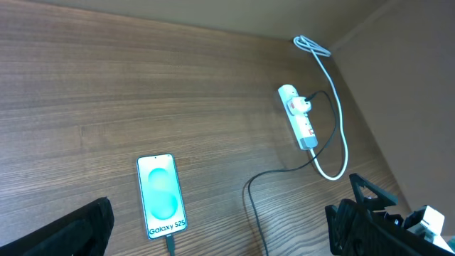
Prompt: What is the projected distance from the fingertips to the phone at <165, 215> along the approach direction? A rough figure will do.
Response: approx. 9 in

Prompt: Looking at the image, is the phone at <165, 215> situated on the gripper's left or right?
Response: left

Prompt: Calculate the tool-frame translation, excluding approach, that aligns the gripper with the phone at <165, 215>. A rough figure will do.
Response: 4 in left, 10 in down

